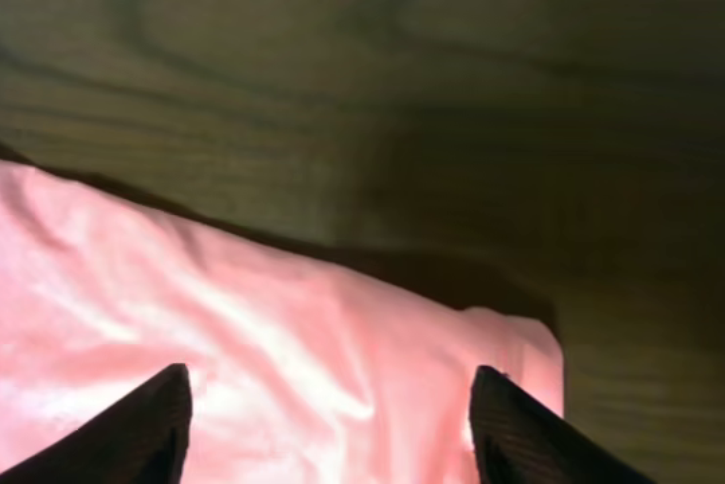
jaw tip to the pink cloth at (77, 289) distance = 5.4 inches
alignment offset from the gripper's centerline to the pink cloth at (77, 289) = left by 4.2 inches; down by 0.9 inches
